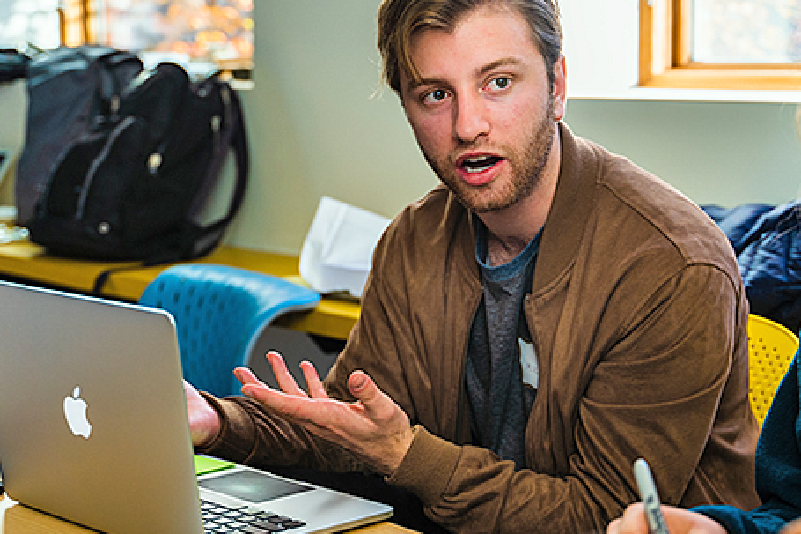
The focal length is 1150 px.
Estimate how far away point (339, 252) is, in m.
2.664
